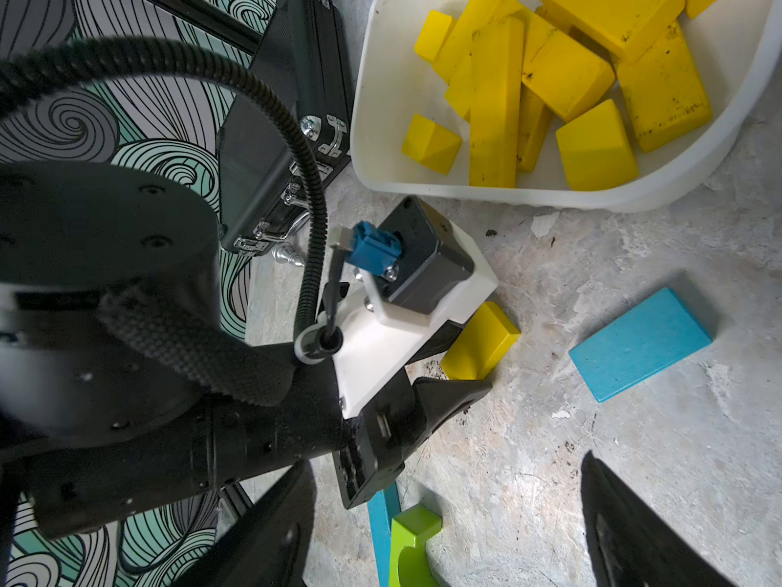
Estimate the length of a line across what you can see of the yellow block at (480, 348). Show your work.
Physical span ≈ 3.2 cm
Edge pixels: (461, 332), (497, 362)
Apparent span = sqrt((497 - 461)^2 + (362 - 332)^2) = 47 px
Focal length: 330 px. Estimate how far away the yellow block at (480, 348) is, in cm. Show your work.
Depth = focal length * physical span / apparent span = 330 * 3.2 / 47 = 22.5 cm
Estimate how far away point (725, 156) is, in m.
0.16
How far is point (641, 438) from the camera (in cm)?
17.4
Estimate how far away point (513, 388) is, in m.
0.23
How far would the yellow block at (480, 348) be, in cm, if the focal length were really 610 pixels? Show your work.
Depth = focal length * physical span / apparent span = 610 * 3.2 / 47 = 41.5 cm
